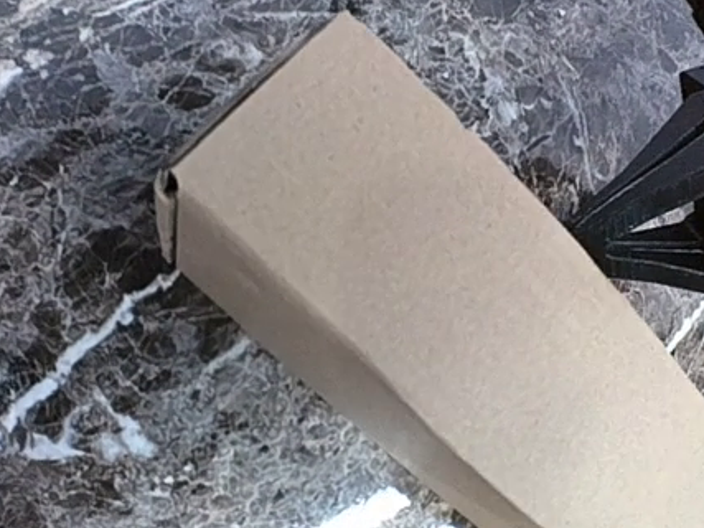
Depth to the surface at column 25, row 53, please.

17.2 cm

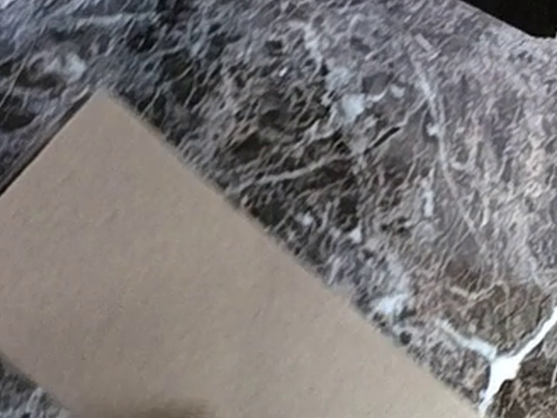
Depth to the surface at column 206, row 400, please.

10.4 cm

